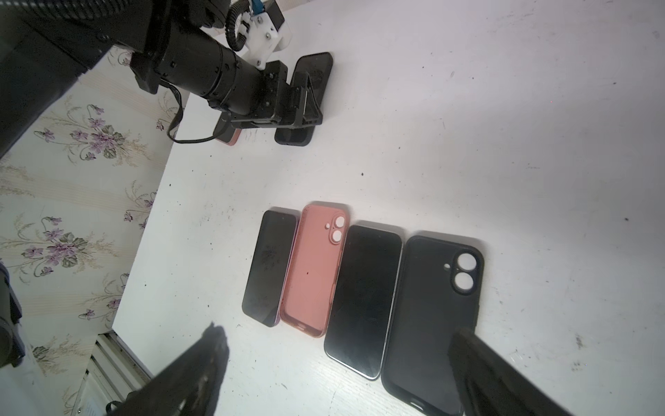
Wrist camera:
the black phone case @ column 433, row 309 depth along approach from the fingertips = 10.2 centimeters
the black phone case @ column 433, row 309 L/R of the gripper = Right
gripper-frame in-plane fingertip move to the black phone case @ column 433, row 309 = Right: 9.8 centimeters / down: 10.4 centimeters
